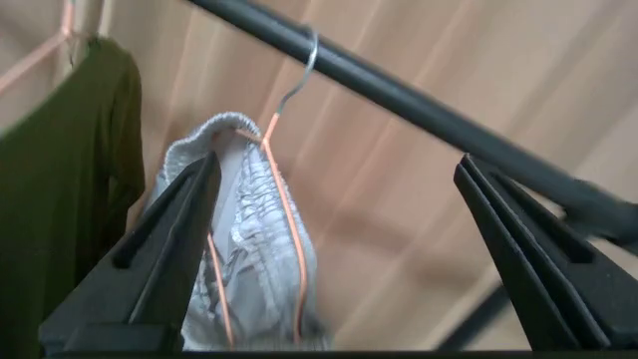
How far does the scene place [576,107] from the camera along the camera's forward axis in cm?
39.7

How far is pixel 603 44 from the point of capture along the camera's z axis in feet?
1.186

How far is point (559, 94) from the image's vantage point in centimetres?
38.9

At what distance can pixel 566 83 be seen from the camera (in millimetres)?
383

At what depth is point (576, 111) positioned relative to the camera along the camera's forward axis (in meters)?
0.399

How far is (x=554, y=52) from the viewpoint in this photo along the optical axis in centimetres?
36.7

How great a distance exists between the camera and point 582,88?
38.5 cm
